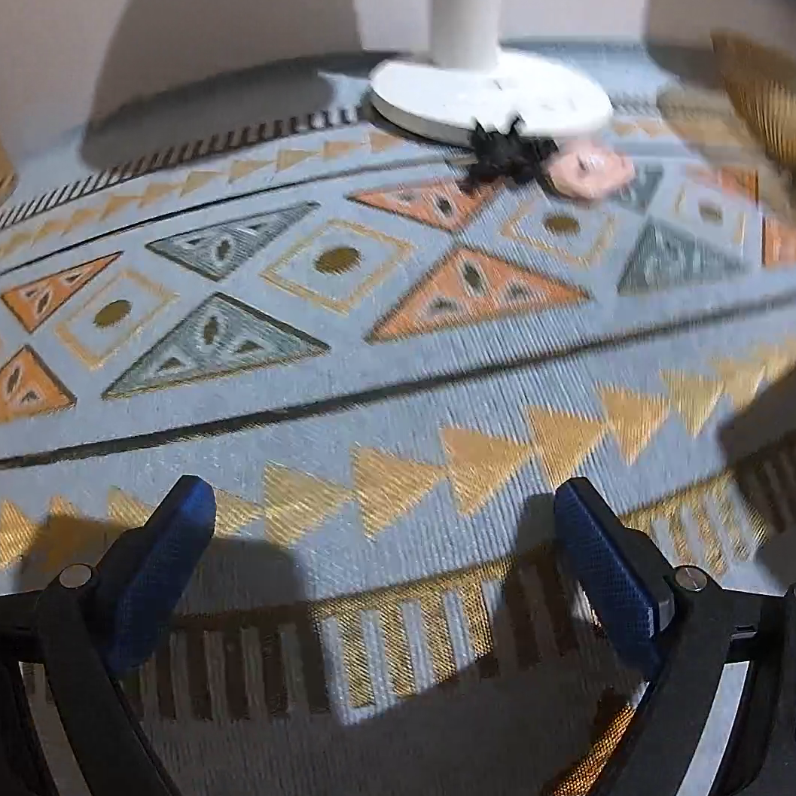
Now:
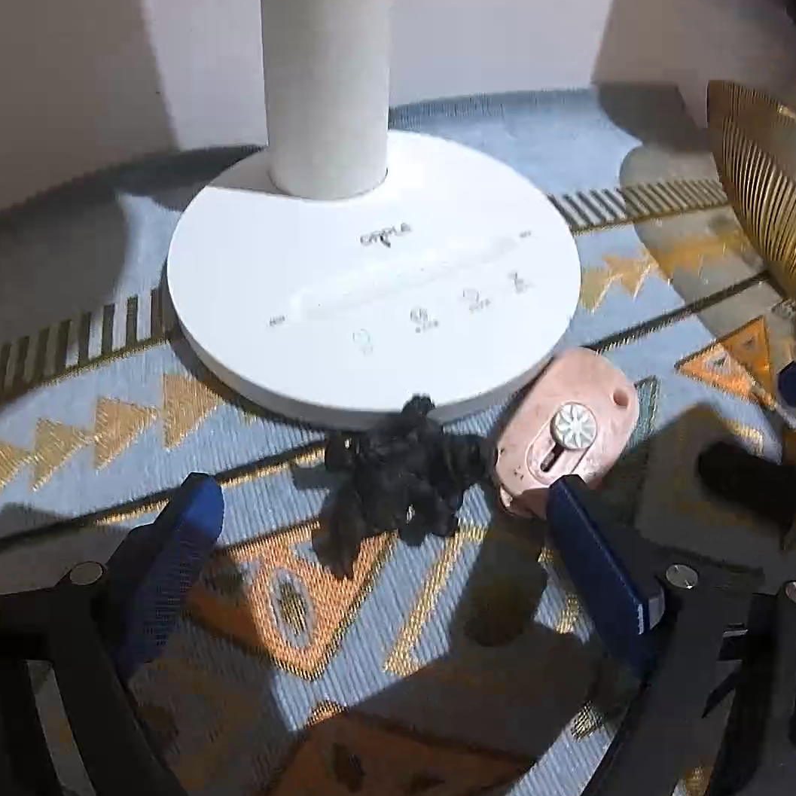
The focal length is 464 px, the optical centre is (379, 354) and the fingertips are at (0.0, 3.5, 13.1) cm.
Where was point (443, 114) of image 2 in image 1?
[533, 50]
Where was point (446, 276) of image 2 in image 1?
[534, 100]
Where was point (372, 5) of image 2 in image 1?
out of view
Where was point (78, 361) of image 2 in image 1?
[307, 129]
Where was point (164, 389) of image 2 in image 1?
[369, 137]
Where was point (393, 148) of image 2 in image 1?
[501, 56]
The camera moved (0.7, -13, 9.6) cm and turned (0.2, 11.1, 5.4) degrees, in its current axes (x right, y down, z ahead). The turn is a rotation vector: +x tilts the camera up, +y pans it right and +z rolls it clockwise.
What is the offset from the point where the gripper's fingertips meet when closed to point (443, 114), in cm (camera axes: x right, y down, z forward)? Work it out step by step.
Same point in image 1: (533, 50)
Lens distortion: too large to triangulate
Depth by eye ≈ 24.2 cm
Right of the camera ≈ 3.7 cm
Down from the camera ≈ -13.9 cm
From the fingertips = (right, down, depth) - fingertips = (3.7, -13.9, 24.2) - (0.0, 3.5, 13.1) = (3.7, -17.4, 11.1) cm
If I closed now, would that point be between the fingertips? no
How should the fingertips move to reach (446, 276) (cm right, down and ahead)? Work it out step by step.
Same point in image 1: (534, 100)
Lens distortion: too large to triangulate
Depth by eye ≈ 15.2 cm
Right of the camera = (x - centre x) · depth / focal length = (446 - 379) · 15.2 / 464 = 2.2 cm
Down from the camera = (y - centre y) · depth / focal length = (276 - 354) · 15.2 / 464 = -2.6 cm
From the fingertips = (right, down, depth) - fingertips = (2.2, -2.6, 15.2) - (0.0, 3.5, 13.1) = (2.2, -6.1, 2.1) cm
If I closed now, would that point be between the fingertips? no
